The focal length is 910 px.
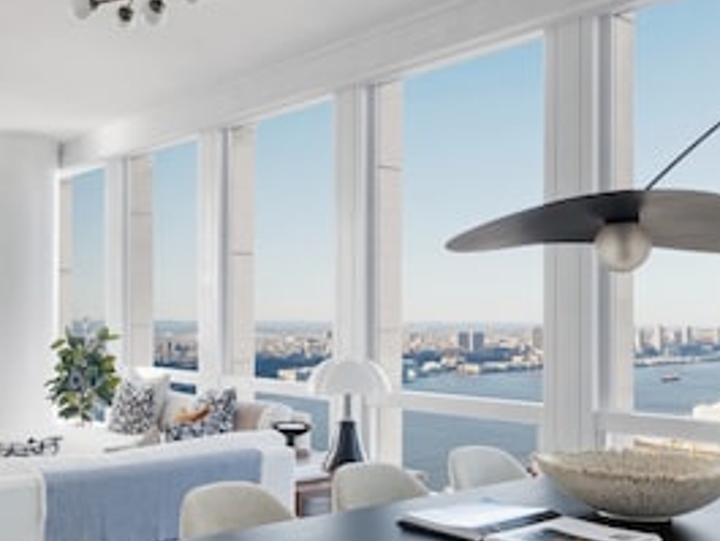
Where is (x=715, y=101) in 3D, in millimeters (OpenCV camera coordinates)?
(1615, -772, 4585)

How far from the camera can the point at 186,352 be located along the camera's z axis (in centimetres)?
766

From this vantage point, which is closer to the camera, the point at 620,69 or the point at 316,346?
the point at 620,69

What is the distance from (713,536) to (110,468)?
91.6 inches

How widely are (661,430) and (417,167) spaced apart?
2.27m

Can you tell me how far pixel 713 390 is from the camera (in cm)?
447

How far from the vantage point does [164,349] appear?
26.1ft

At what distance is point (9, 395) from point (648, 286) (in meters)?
5.91

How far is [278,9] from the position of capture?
17.6 ft

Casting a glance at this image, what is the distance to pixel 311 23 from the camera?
18.6ft

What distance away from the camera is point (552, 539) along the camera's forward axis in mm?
2215

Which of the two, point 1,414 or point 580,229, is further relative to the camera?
point 1,414

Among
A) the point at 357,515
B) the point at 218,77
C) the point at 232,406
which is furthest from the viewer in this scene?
the point at 218,77

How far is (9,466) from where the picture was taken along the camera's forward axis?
3533mm

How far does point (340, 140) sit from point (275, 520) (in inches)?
149

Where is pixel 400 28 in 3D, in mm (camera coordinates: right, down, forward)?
(215, -1459, 5696)

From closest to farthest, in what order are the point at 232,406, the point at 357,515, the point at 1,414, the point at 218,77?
1. the point at 357,515
2. the point at 232,406
3. the point at 218,77
4. the point at 1,414

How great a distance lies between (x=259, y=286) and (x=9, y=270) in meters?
2.84

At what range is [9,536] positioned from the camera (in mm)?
3422

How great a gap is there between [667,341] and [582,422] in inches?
22.2

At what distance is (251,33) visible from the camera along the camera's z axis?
19.1 ft

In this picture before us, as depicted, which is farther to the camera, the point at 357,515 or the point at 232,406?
the point at 232,406

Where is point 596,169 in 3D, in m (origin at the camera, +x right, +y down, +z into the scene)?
(1.14, -0.49, 4.77)
